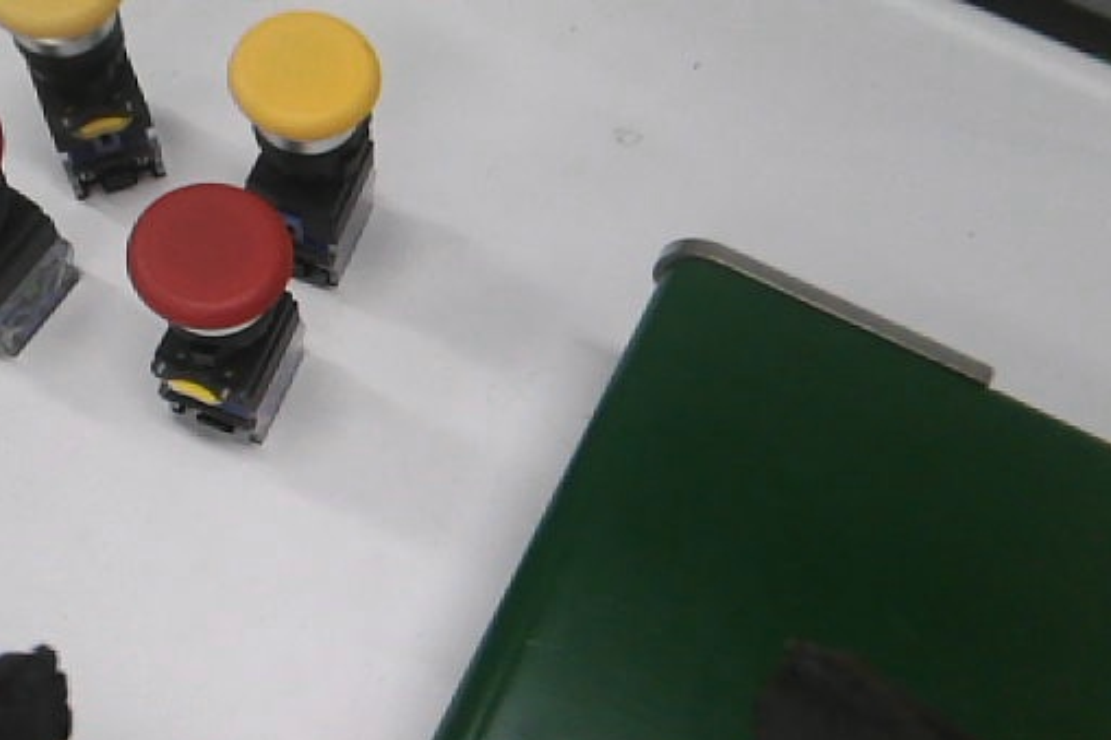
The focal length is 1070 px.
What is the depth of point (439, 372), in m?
0.323
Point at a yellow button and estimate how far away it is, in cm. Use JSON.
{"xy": [302, 70], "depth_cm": 26.7}
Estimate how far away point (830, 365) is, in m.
0.255
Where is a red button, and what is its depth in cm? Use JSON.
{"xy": [210, 245], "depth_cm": 24.8}
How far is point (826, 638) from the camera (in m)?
0.233
